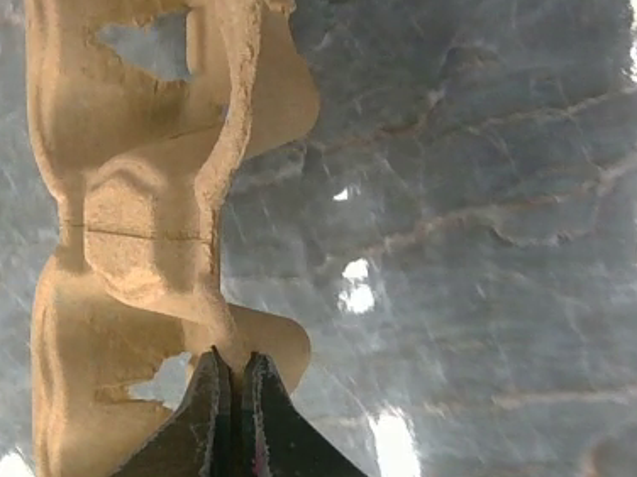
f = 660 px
How far off is the spot at (131, 427) from whoever took this picture? Reply in plain English. Answer: The distance from the camera to the spot at (131, 427) comes out to 7.2 in.
At what distance from the camera does the spot at (473, 158) appear? Reply in plain English. Answer: The camera sees the spot at (473, 158) at a depth of 8.3 in.
Which one is more in the foreground, the spot at (254, 48) or the spot at (559, 100)? Reply in plain English. Answer: From the camera's viewpoint, the closer of the spot at (254, 48) and the spot at (559, 100) is the spot at (254, 48).
distance from camera to the spot at (49, 92)? Reply in plain English. Answer: The spot at (49, 92) is at a depth of 7.2 in.
How far back from the lens is the spot at (149, 418)? Reply in plain English. Answer: The distance from the camera to the spot at (149, 418) comes out to 7.3 in.
What's the length of the vector from the spot at (49, 92) to the spot at (541, 60)? Reply in plain English. Answer: A straight line from the spot at (49, 92) to the spot at (541, 60) would be 5.4 in long.
What's the depth of the spot at (541, 60) in this frame? Reply in plain English. Answer: The z-distance from the camera to the spot at (541, 60) is 7.6 in.
Between the spot at (559, 100) and the spot at (473, 158), how far is it? Reply in plain English. Answer: The straight-line distance between the spot at (473, 158) and the spot at (559, 100) is 1.1 in.
